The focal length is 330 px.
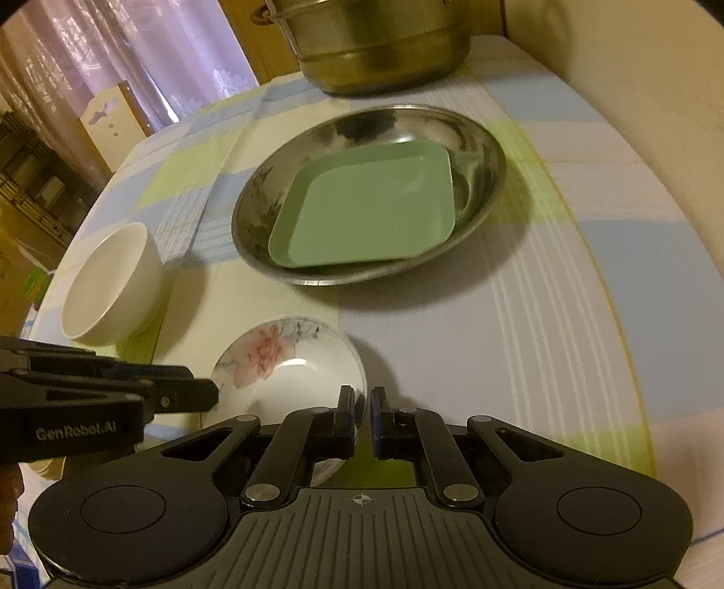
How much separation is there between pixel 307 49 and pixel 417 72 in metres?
0.147

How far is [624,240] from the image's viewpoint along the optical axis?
0.184m

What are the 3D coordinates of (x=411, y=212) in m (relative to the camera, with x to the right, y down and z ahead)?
(0.038, -0.075, 0.243)

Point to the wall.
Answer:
(634, 91)

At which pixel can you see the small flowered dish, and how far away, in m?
[290,363], 0.181 m

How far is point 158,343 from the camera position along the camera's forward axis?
0.255 m

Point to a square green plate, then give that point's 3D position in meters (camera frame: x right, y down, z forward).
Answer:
(371, 204), at (0.009, -0.086, 0.259)

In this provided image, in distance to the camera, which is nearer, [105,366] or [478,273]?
[105,366]

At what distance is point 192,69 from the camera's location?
3.774ft

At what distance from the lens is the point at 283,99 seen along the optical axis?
18.32 inches

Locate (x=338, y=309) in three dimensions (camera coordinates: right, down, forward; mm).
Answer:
(-14, -2, 220)

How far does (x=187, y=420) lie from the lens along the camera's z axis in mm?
208

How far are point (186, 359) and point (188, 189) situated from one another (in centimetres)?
26.8

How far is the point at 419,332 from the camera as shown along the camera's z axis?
0.196 metres

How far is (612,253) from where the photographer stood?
0.182 meters

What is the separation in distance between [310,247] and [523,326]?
0.531 feet

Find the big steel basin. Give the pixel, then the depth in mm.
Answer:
(480, 136), 222 mm

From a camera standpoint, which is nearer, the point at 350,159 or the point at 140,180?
the point at 350,159

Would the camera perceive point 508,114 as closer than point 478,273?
No

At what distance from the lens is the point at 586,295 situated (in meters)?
0.175

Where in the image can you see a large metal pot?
(385, 50)

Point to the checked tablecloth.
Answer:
[498, 345]

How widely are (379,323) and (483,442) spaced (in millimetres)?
134
